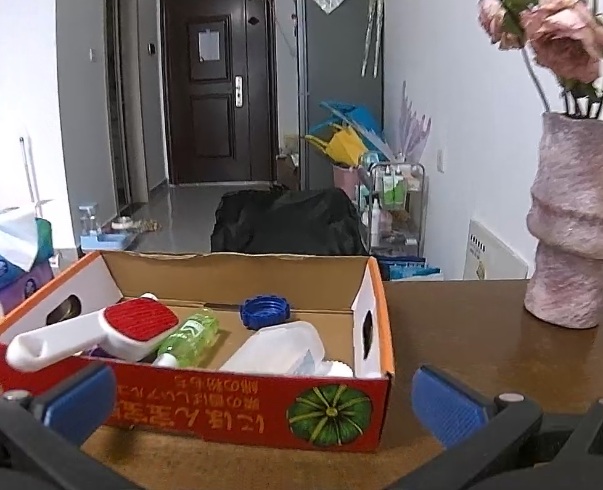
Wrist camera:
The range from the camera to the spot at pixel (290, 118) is 4568 millimetres.
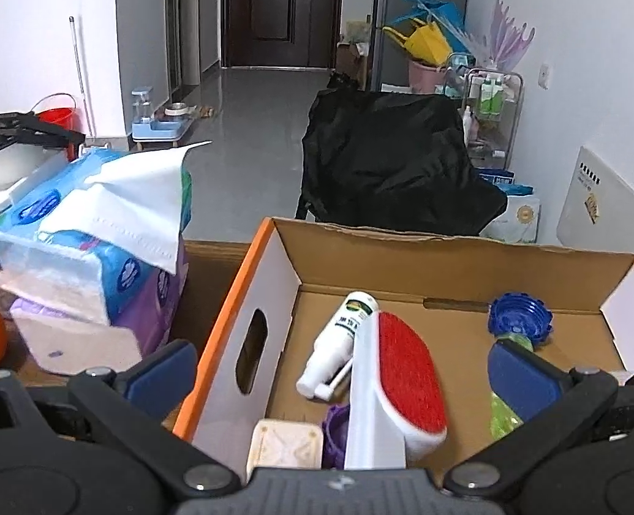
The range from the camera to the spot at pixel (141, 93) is 2393 millimetres.
